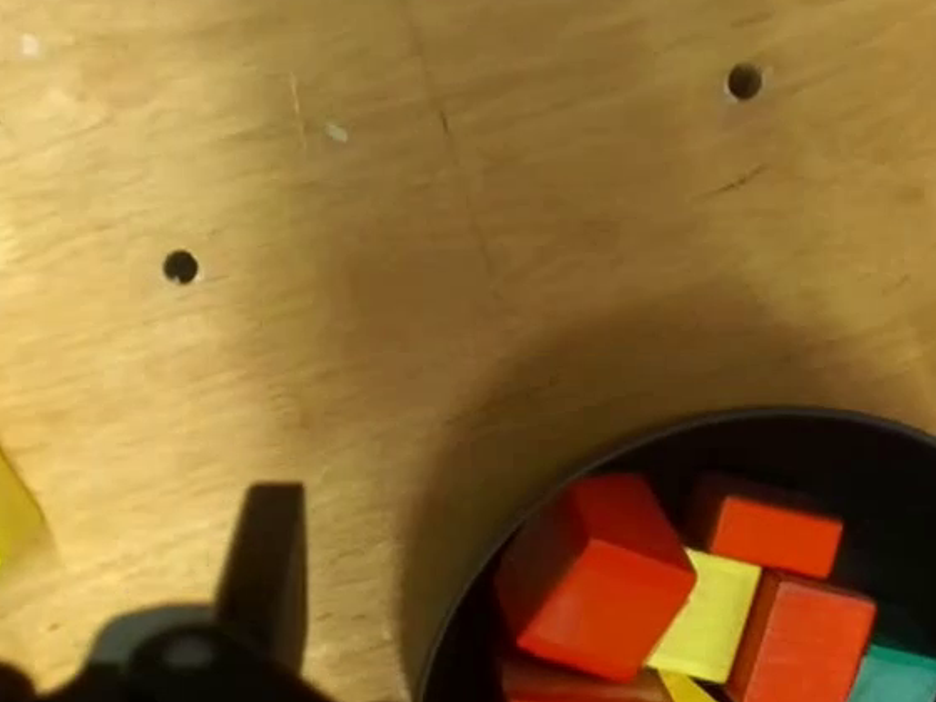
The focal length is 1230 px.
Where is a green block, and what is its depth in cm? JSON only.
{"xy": [901, 676], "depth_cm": 32.5}
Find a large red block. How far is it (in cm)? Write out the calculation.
Location: (597, 575)
Edges: (540, 657), (651, 492)
Apparent size = sqrt((651 - 540)^2 + (657 - 492)^2) = 199 px
Physical size: about 5.3 cm
Depth = focal length * physical size / apparent size = 1230 * 5.3 / 199 = 32.8 cm
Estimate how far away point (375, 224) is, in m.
0.333
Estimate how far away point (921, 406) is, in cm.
34.6
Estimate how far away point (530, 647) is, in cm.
31.9
